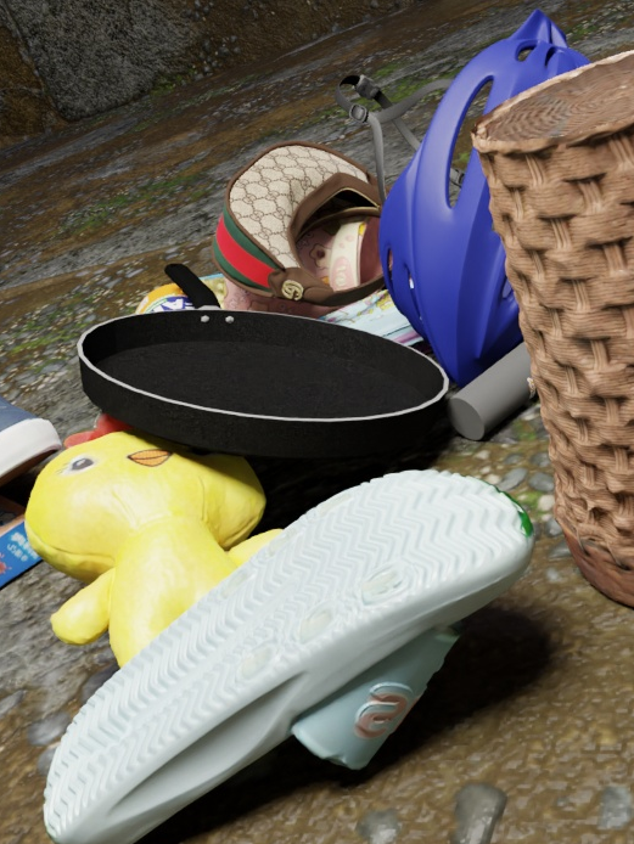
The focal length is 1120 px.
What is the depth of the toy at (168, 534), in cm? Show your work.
Edges: (51, 626), (246, 461)
Physical size ≈ 13.9 cm
Size in pixels = √((246 - 51)² + (626 - 461)²) = 255 px
Distance = focal length · physical size / size in pixels = 1120 · 13.9 / 255 = 61.1 cm
